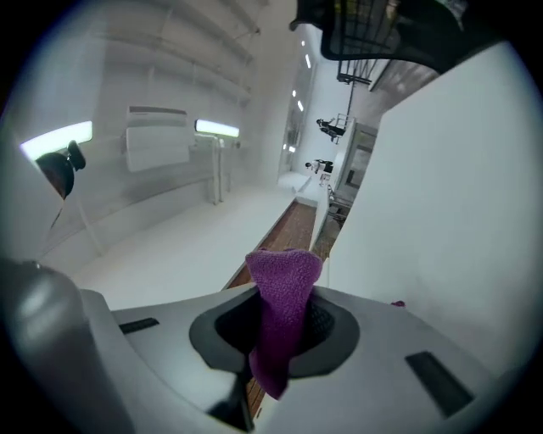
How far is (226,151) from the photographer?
2.77 m

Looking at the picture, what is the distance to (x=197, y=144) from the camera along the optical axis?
5.764 feet

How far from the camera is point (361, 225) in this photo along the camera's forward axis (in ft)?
1.11

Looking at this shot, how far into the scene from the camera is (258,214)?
2.47 meters

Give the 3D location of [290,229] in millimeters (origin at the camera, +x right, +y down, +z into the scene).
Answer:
(288, 177, 2431)

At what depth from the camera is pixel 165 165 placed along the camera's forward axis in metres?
1.66

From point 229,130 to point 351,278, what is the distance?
3.03 meters

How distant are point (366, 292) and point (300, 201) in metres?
3.62

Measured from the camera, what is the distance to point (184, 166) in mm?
2003

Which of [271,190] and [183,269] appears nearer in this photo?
[183,269]

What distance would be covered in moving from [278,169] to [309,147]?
3.24m

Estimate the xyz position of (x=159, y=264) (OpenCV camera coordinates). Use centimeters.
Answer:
(-133.8, 50.6, 112.8)

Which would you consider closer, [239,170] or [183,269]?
[183,269]

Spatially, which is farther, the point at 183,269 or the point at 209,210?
the point at 209,210

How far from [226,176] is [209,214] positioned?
4.319 ft

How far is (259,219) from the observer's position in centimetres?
231.8

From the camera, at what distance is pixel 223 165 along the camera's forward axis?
2.44 meters
